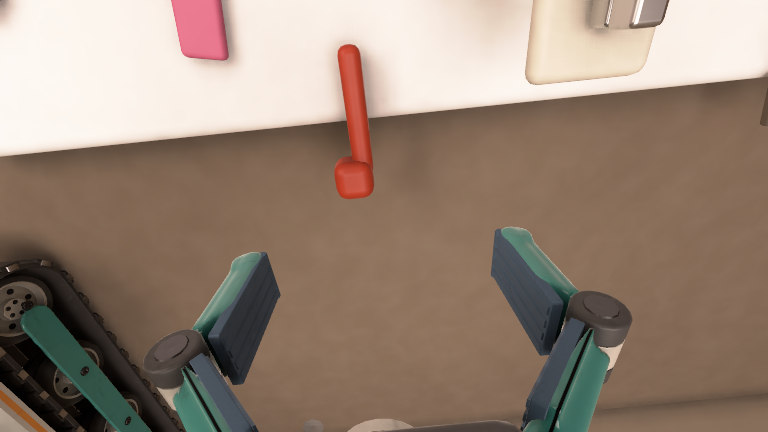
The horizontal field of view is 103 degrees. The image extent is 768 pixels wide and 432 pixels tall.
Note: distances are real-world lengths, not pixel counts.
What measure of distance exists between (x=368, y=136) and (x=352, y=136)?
0.015 m

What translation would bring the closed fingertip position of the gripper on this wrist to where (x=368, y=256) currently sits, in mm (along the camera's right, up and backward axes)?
(-23, -42, -334)

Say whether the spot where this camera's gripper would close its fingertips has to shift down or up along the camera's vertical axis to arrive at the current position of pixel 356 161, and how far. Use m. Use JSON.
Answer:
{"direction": "up", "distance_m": 0.074}

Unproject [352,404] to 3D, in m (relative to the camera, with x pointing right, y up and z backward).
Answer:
(-0.067, -0.399, -0.647)

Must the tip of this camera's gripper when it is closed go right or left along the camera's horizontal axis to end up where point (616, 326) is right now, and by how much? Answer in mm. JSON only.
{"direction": "right", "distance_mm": 61}

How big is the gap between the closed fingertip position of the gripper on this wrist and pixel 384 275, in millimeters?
361

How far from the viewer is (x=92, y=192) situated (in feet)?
1.320

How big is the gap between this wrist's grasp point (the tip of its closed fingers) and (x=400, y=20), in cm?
24.3

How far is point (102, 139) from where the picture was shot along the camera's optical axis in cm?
31.5

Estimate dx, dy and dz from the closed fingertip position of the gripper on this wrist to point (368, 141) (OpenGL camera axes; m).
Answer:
(-0.015, 0.092, -0.159)

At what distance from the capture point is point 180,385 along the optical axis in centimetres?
8.5

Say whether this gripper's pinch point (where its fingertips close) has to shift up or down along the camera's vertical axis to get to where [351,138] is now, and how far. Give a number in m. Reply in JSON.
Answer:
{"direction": "up", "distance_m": 0.094}

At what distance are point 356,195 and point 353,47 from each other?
13.1cm

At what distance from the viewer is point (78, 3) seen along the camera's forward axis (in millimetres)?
260

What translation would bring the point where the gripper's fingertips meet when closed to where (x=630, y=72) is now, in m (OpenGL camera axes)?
(0.146, 0.105, -0.046)

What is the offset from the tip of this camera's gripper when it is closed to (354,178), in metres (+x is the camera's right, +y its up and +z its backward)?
(-0.028, 0.057, -0.162)

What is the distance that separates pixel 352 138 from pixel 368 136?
0.61 inches

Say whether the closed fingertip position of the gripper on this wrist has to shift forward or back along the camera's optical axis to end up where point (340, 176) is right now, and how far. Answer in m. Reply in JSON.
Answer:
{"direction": "forward", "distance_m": 0.162}

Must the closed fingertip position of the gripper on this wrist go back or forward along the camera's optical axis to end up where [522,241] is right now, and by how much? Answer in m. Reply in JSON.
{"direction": "back", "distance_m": 0.018}

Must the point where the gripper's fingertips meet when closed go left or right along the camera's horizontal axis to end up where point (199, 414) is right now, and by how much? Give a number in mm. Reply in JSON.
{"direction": "left", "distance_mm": 45}
